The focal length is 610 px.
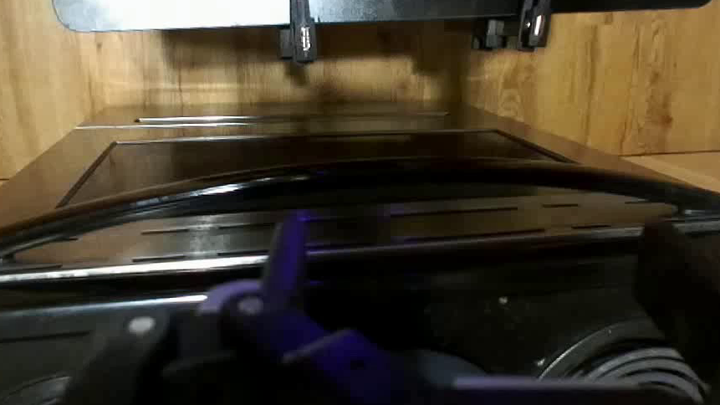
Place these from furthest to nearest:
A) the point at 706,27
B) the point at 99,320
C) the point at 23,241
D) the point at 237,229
1. the point at 706,27
2. the point at 237,229
3. the point at 23,241
4. the point at 99,320

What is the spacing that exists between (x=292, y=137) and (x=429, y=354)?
41.2 centimetres

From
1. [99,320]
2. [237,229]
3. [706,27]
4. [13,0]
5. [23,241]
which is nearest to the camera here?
[99,320]

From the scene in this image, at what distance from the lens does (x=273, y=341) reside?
105 mm

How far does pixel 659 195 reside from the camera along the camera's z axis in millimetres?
565

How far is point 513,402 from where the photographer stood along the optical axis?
0.094 meters

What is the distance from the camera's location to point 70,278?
43.4 centimetres

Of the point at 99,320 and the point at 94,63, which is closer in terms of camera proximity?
the point at 99,320

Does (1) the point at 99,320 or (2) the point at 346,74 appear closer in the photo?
(1) the point at 99,320

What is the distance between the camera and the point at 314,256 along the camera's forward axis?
0.464 m

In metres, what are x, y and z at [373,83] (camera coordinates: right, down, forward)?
(0.030, -0.265, 1.352)

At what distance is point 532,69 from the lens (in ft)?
4.539

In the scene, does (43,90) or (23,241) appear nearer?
(23,241)

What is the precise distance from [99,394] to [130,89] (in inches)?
51.11

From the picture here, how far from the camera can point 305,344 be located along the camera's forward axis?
100mm

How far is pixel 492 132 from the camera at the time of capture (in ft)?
2.696

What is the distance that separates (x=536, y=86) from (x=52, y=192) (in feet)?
3.601

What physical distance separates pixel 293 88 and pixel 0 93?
23.41 inches

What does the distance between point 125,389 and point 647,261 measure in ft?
0.413

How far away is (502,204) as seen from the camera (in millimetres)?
570

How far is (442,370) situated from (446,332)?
0.030 m

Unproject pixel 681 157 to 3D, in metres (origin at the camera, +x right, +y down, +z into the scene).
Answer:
(0.767, -0.108, 1.467)

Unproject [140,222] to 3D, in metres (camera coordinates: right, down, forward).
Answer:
(-0.185, 0.016, 0.519)
